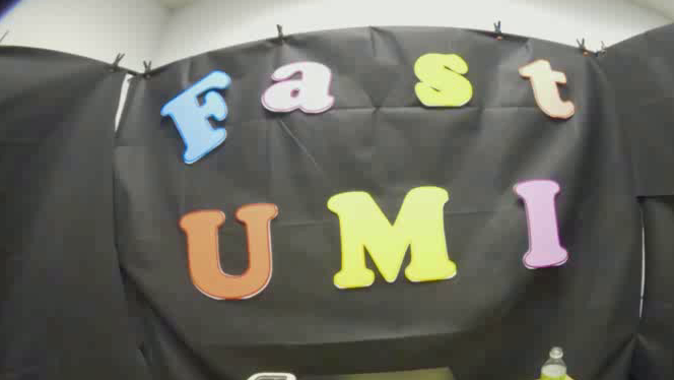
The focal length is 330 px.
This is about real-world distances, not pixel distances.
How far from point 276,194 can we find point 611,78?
1.450 metres

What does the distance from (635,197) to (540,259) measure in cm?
53.7

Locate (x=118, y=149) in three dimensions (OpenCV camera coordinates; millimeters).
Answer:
(-802, -229, 993)

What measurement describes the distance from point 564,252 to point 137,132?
60.63 inches

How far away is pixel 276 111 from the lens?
3.392 feet

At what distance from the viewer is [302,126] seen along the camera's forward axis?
3.331 ft

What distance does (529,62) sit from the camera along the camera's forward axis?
3.469 feet

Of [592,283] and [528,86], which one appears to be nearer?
[592,283]

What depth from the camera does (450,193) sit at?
93.4 cm

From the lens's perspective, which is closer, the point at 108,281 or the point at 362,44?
the point at 108,281

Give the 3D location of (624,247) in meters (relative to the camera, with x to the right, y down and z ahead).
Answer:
(0.986, 0.154, 0.788)

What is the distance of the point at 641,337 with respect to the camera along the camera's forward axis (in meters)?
0.667

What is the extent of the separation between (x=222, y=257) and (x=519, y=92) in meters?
1.184

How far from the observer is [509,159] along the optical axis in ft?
3.102

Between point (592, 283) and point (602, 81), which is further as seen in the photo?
point (602, 81)

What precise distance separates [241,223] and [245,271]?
162 mm

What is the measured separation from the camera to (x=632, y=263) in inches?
30.13

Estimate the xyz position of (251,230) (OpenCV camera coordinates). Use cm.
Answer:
(-24.9, 12.3, 92.0)

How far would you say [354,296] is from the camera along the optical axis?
33.53 inches

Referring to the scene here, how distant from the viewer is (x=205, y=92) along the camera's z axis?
3.545ft

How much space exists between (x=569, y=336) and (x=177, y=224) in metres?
1.331
